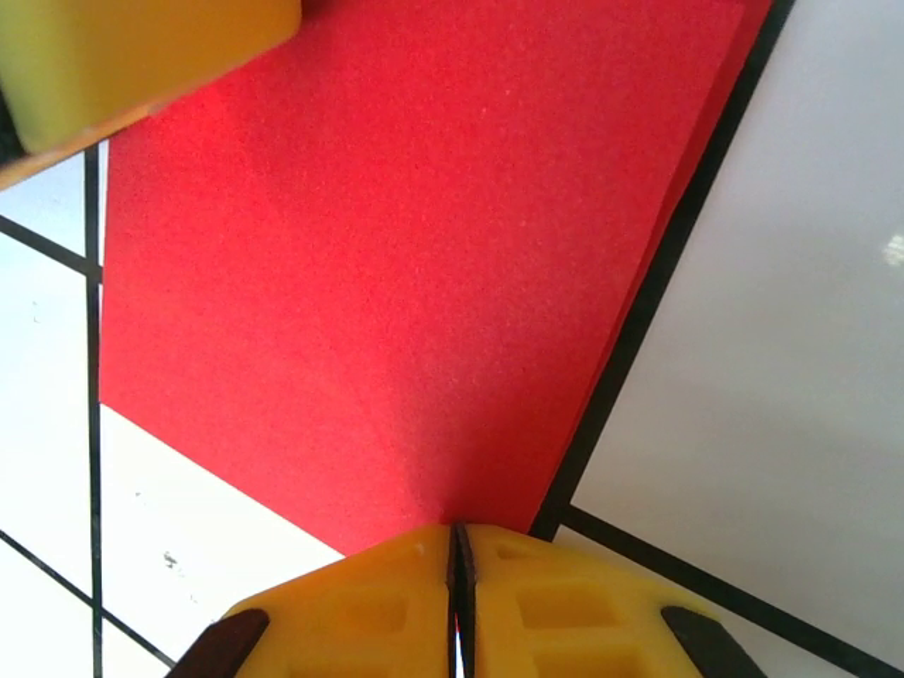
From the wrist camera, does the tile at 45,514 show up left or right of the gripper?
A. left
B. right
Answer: A
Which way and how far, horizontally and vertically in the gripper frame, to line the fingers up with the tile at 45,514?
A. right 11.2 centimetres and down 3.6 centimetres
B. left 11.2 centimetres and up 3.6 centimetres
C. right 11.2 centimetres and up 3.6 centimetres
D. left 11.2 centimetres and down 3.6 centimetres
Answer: D
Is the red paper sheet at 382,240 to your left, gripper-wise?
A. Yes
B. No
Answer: A
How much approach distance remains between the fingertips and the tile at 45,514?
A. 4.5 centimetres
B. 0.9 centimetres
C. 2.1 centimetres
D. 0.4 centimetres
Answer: A
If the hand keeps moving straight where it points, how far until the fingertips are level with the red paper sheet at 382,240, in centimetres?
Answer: 1.2 centimetres
